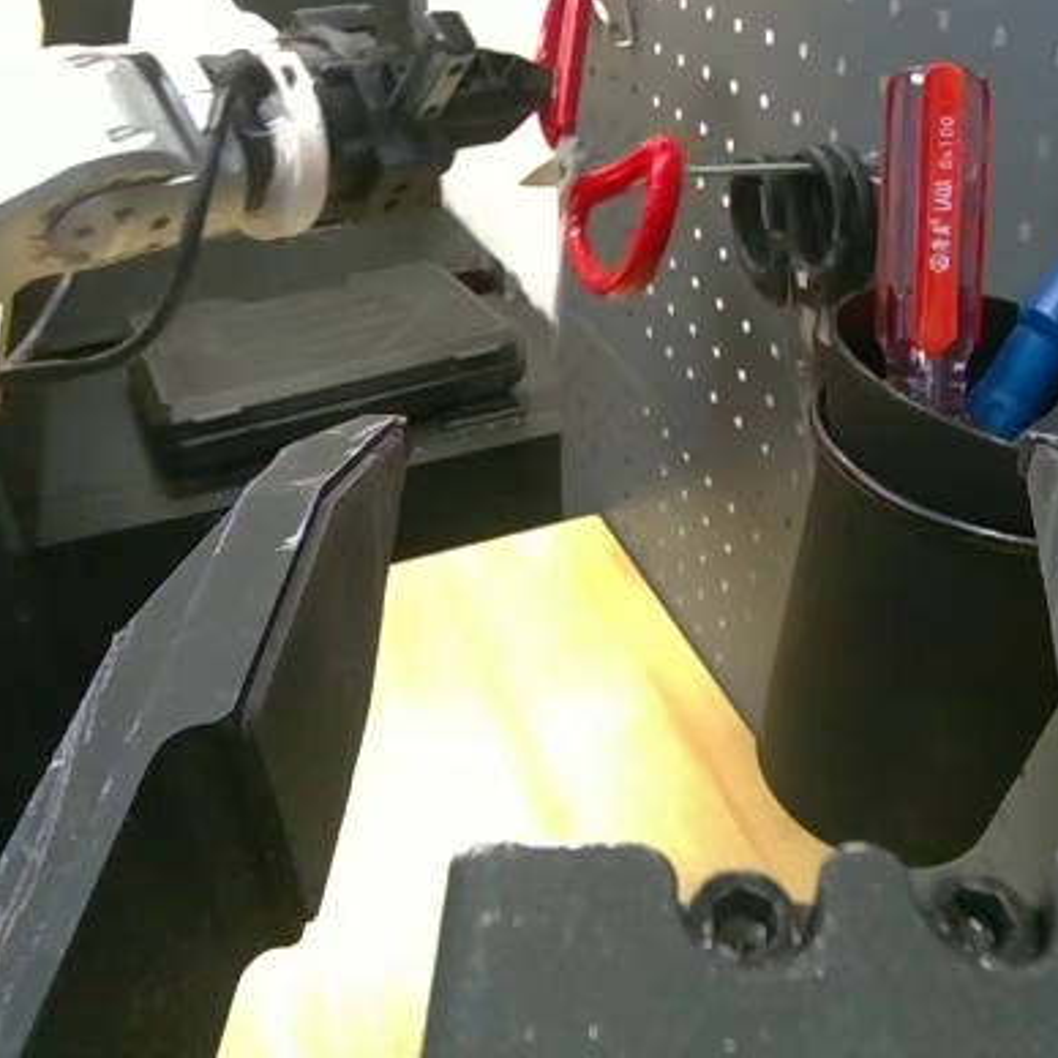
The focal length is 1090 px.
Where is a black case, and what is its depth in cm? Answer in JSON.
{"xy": [244, 377], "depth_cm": 95.7}
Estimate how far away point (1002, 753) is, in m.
0.25
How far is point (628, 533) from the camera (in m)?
0.66
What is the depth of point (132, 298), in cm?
123.0
